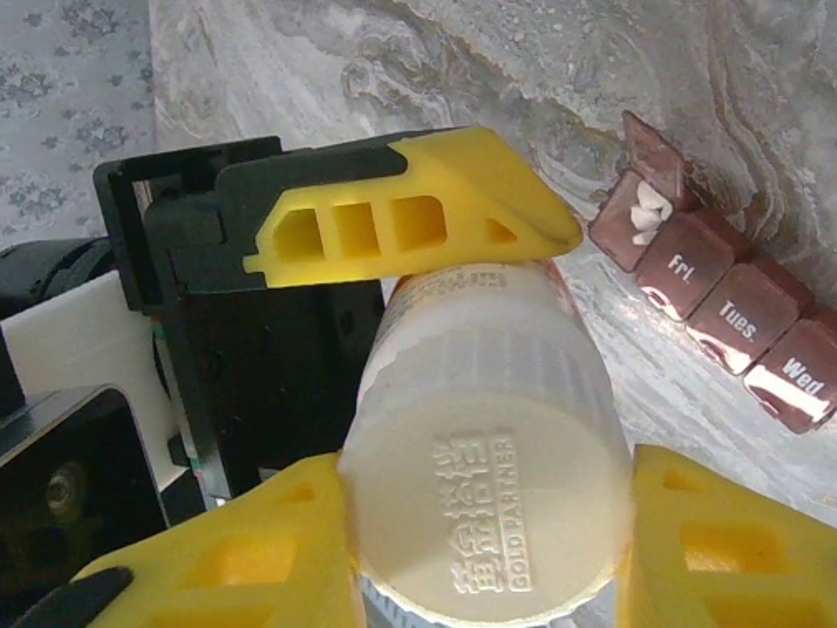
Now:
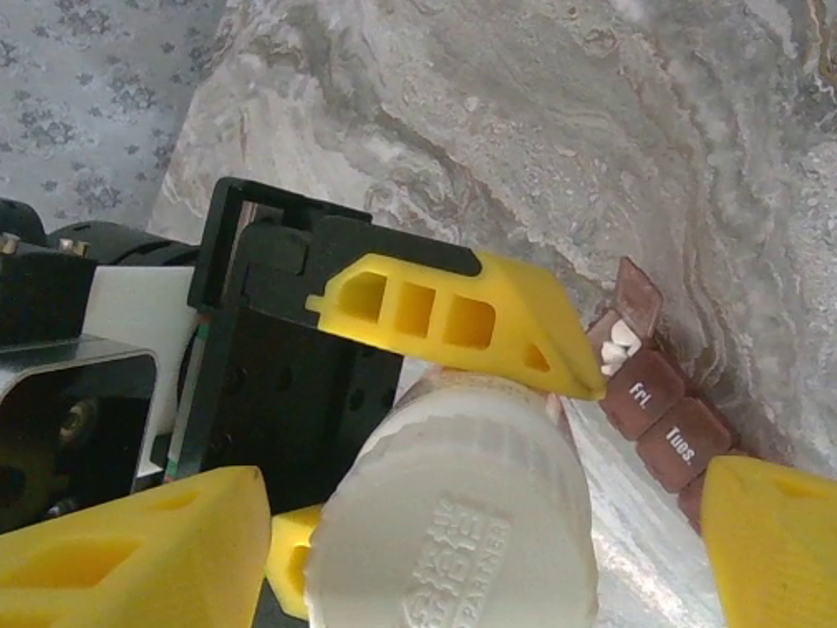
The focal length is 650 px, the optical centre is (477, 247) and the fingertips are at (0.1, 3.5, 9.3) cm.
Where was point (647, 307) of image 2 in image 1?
[668, 167]
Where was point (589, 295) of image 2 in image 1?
[605, 151]
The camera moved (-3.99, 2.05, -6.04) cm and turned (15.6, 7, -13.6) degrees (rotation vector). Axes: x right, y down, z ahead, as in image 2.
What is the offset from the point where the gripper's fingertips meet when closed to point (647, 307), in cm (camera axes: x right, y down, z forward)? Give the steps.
In image 1: (668, 167)
Lens distortion: small
With the camera's turn undone = (668, 167) rotated by (-15.6, -7, 13.6) degrees = (579, 381)
Shift in y = 381 - 307 = 74 px
Pixels from centre = 381 - 247 = 134 px
Depth = (focal length * move down - pixels from centre * move ahead) / shift = (650 * 2.05 - 134 * (-6.04)) / 74 = (1332.5 - (-809.36)) / 74 = 2141.86 / 74 = 28.9 cm
Right of the camera = (x - centre x) * depth / focal length = (647 - 477) * 28.9 / 650 = 7.6 cm
Down from the camera = (y - centre y) * depth / focal length = (307 - 247) * 28.9 / 650 = 2.7 cm
Offset = (right, down, depth) - fingertips = (7.6, 2.7, 28.9) - (0.1, 3.5, 9.3) = (7.5, -0.8, 19.6) cm
Is that point where the fingertips would close? no
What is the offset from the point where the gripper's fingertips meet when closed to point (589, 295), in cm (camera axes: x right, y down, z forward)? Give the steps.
In image 1: (605, 151)
Lens distortion: small
With the camera's turn undone = (605, 151) rotated by (-15.6, -7, 13.6) degrees = (522, 351)
Shift in x = 522 - 589 = -67 px
Pixels from centre = 522 - 477 = 45 px
Depth = (focal length * move right - pixels from centre * move ahead) / shift = (650 * (-3.99) - 45 * (-6.04)) / (-67) = (-2593.5 - (-271.8)) / (-67) = -2321.7 / (-67) = 34.7 cm
Right of the camera = (x - centre x) * depth / focal length = (589 - 477) * 34.7 / 650 = 6.0 cm
Down from the camera = (y - centre y) * depth / focal length = (295 - 247) * 34.7 / 650 = 2.6 cm
Offset = (right, down, depth) - fingertips = (6.0, 2.6, 34.7) - (0.1, 3.5, 9.3) = (5.9, -0.9, 25.4) cm
Is that point where the fingertips would close? no
